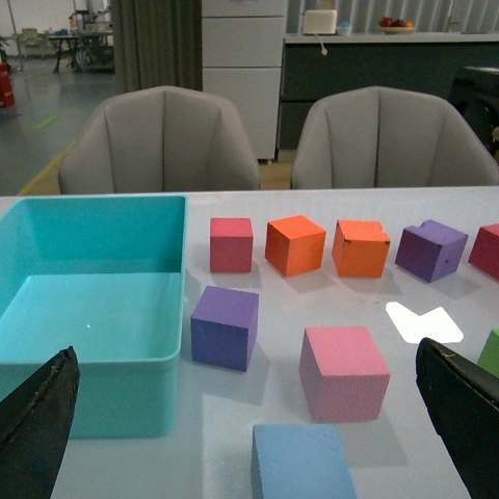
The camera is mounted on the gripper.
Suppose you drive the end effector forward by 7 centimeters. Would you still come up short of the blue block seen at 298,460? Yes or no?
Yes
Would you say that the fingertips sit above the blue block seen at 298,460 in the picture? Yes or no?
Yes.
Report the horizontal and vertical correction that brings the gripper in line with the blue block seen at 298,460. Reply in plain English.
Jog 5.9 centimeters to the right and 18.8 centimeters down.
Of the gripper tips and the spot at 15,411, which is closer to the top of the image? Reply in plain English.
The gripper tips are closer to the top edge than the spot at 15,411.
